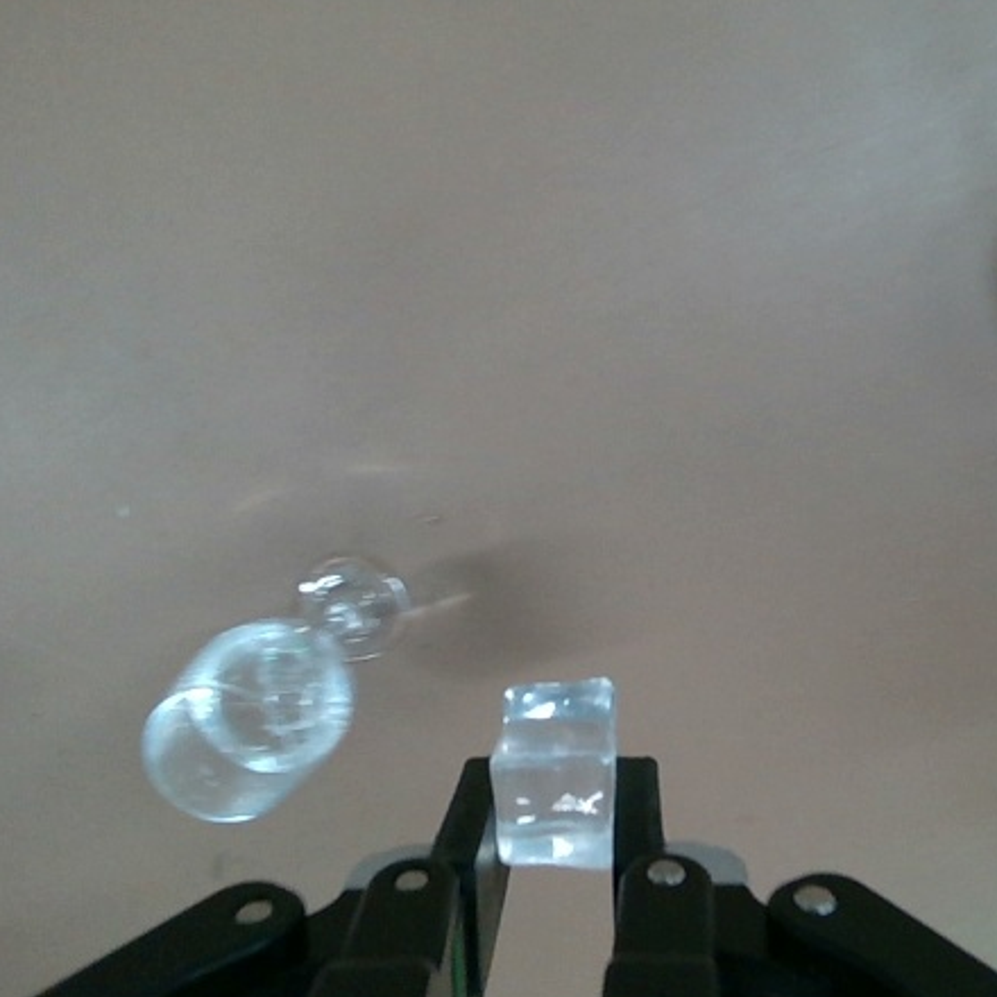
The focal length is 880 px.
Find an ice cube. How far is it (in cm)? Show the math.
Position in the image: (556, 771)
Edge pixels: (552, 683), (552, 866)
Size in pixels = 866 - 683 = 183 px
Actual size ~ 3.2 cm
Depth = focal length * actual size / size in pixels = 880 * 3.2 / 183 = 15.4 cm
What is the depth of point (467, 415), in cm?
54.1
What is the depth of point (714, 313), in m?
0.531
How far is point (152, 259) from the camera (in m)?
0.524
